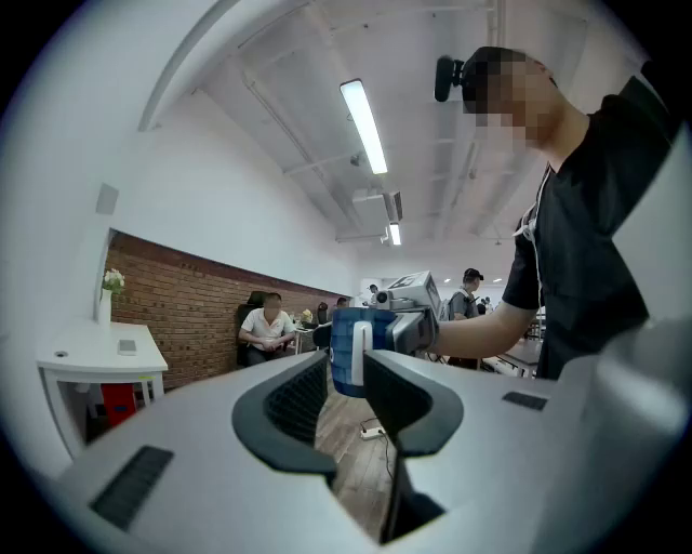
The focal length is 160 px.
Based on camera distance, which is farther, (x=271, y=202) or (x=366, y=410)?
(x=271, y=202)

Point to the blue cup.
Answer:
(349, 352)

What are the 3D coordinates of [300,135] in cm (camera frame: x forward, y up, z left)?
(173.8, 186.7, 61.8)

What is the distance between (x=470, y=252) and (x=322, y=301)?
14.946 ft

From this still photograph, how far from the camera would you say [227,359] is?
1.555 metres

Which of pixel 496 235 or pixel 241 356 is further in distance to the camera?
pixel 496 235

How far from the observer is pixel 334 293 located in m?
4.191

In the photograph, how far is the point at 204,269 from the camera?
136.8 cm

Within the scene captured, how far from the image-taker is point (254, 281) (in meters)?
1.989

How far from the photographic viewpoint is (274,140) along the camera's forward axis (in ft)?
5.410

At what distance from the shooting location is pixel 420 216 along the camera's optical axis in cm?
368.5

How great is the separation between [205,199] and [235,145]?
30.77 inches

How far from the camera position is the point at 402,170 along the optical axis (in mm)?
2385

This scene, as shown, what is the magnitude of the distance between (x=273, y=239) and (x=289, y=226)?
422mm

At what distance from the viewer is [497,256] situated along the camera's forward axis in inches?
153.90

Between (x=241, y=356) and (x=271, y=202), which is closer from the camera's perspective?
(x=241, y=356)

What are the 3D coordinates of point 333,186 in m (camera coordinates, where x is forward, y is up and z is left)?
(2.724, 1.609, 0.233)

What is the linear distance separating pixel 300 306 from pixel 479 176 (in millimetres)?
4005
